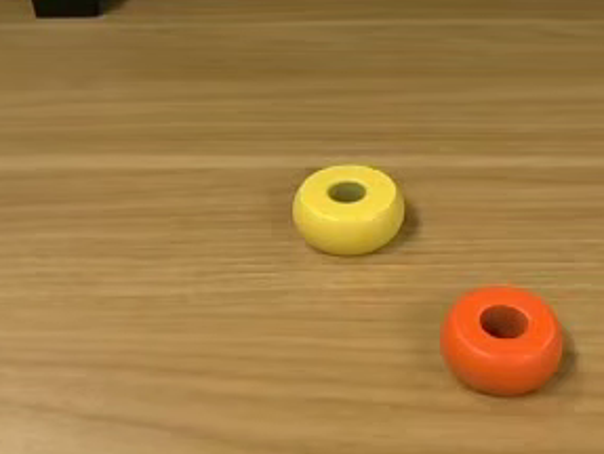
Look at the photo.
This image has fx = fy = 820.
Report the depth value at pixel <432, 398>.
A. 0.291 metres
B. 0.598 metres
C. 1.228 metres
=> A
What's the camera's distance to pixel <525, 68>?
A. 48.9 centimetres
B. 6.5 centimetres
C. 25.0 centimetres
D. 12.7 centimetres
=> A
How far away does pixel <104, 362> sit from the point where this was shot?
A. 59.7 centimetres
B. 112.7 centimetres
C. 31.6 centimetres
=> C
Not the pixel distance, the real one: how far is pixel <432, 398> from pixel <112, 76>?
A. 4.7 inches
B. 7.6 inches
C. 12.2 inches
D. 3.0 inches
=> C
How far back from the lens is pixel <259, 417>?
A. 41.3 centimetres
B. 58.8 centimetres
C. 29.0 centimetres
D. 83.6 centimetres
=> C
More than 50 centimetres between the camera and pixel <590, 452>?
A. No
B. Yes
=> A
